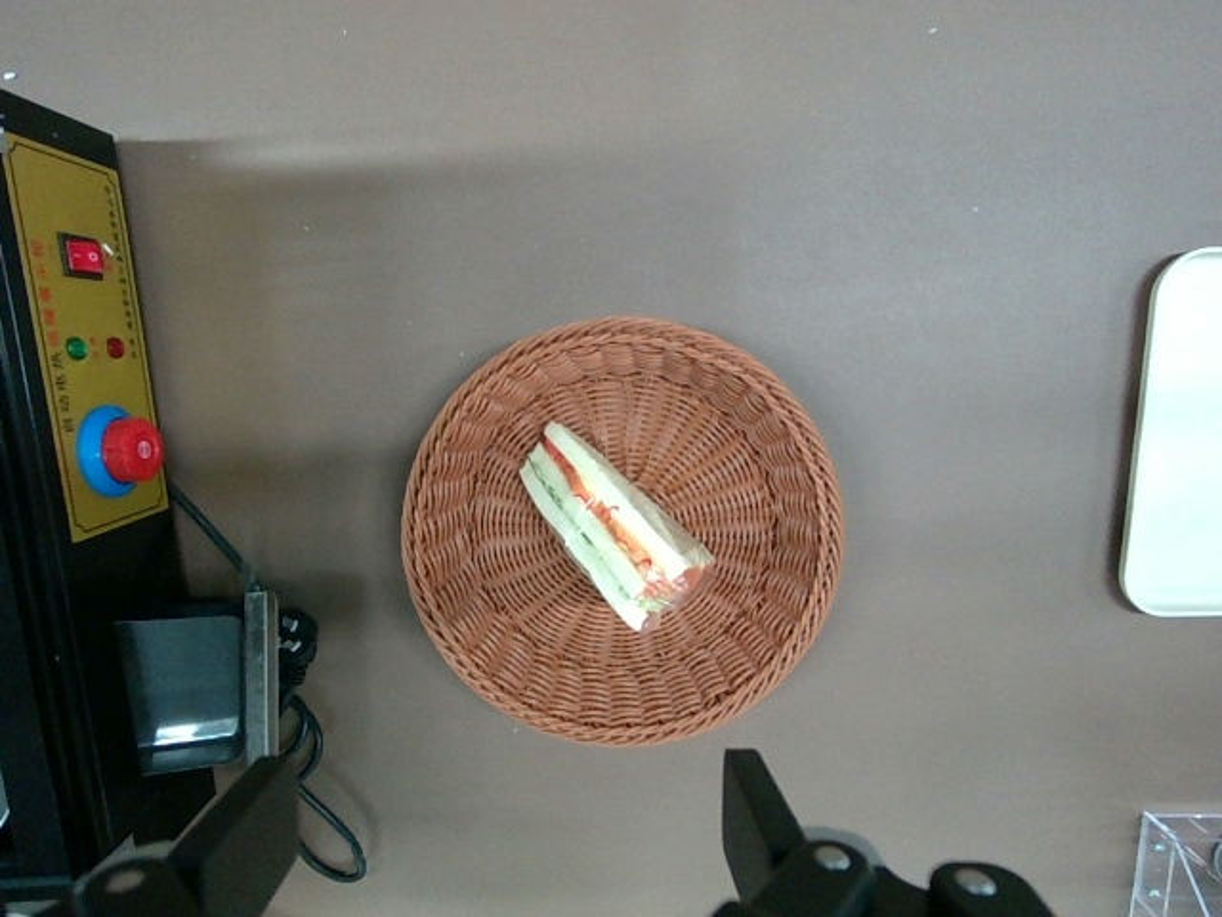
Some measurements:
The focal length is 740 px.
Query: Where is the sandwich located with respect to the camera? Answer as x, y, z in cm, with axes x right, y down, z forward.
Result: [0.0, 3.4, 43.8]
